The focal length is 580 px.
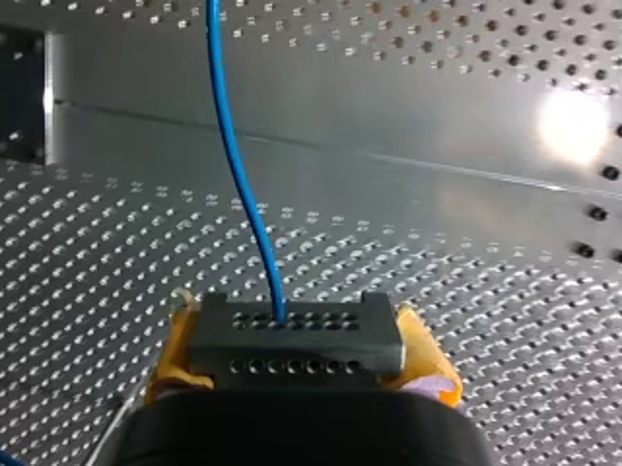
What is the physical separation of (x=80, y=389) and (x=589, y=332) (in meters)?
0.43

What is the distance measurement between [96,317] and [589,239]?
400 mm

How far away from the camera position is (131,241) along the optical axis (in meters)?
0.47

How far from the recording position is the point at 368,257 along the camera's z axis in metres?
0.46

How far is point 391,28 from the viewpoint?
1.352 feet

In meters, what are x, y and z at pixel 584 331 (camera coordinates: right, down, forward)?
(0.216, 0.078, 0.473)

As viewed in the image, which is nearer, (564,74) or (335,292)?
(564,74)

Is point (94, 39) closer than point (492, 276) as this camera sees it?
Yes

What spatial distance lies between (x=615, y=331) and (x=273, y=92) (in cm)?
32.5

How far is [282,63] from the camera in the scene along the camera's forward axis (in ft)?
1.39

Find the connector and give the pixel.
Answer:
(300, 325)

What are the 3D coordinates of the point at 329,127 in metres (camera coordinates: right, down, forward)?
(0.013, -0.078, 0.434)

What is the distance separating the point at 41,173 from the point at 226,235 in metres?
0.15

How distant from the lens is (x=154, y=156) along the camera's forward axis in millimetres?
447

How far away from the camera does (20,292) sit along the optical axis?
48.8cm

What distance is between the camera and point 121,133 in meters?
0.44

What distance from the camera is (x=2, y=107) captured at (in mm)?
438

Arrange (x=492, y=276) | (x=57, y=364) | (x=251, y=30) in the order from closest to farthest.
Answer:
(x=251, y=30)
(x=492, y=276)
(x=57, y=364)
